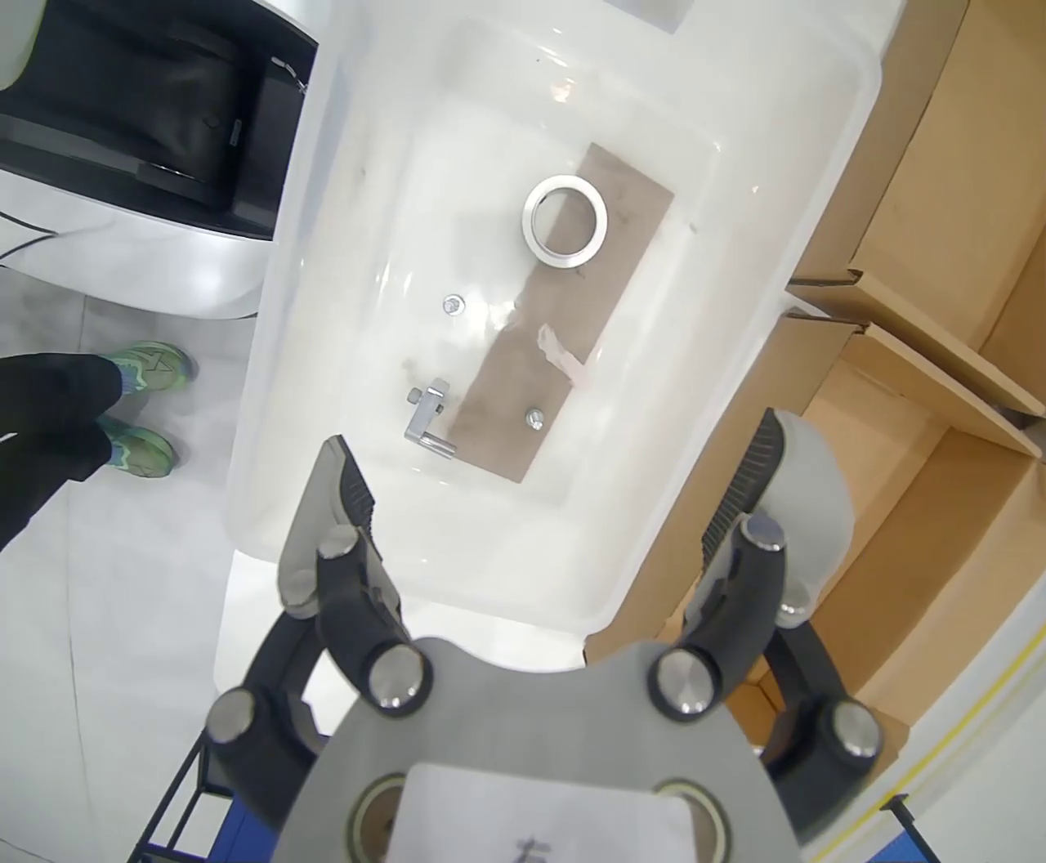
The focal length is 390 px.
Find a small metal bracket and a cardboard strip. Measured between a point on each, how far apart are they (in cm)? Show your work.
Small metal bracket: at (428, 418), depth ≈ 23.5 cm
Cardboard strip: at (632, 217), depth ≈ 23.9 cm
Gap across the image ≈ 17.4 cm
Depth gap = 23.9 − 23.5 = 0.4 cm
Straight-line distance = √(gap across the image² + depth gap²) = √(17.4² + 0.4²) = 17.4 cm
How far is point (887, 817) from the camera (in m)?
2.04
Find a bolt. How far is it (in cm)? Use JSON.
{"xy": [535, 418], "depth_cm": 27.1}
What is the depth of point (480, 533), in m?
0.30
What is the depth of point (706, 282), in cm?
25.8
